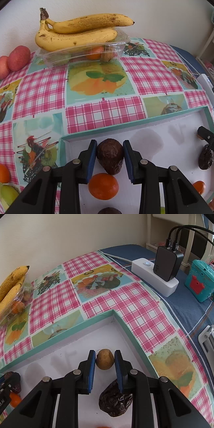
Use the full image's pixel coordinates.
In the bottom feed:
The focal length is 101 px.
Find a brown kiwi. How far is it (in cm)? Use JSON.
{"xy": [105, 359], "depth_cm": 11.3}
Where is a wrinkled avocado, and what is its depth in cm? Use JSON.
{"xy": [115, 401], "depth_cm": 8.4}
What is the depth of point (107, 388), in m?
0.103
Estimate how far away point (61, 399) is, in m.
0.047
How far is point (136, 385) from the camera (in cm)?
6.0
